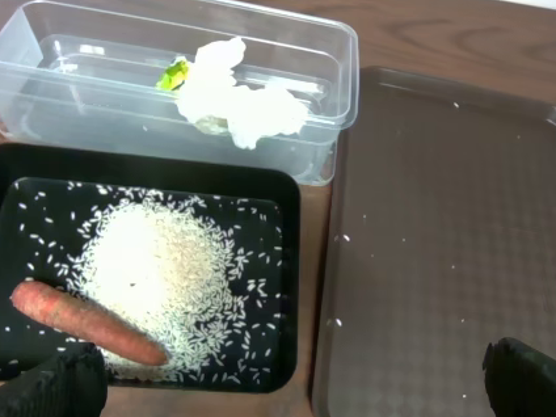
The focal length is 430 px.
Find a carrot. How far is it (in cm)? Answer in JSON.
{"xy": [70, 315], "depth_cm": 31.4}
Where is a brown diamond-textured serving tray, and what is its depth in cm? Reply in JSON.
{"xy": [475, 261], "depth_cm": 41.4}
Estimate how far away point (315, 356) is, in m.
0.35
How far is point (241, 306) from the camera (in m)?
0.36
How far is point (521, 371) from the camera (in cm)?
8.2
